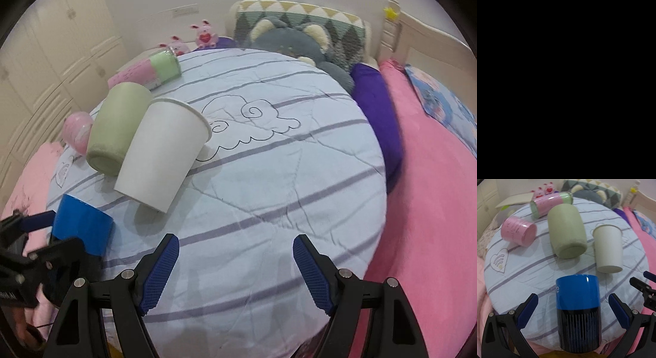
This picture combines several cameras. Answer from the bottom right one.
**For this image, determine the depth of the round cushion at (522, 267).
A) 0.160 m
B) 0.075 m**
A) 0.160 m

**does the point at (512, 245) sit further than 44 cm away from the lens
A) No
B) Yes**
A) No

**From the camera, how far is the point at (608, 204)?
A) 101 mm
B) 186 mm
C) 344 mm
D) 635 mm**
D) 635 mm

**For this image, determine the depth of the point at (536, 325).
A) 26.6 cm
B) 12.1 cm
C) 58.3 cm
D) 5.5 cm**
B) 12.1 cm

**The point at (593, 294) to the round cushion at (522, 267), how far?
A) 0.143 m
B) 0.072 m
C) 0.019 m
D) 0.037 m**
A) 0.143 m

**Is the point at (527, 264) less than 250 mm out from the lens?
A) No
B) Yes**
B) Yes

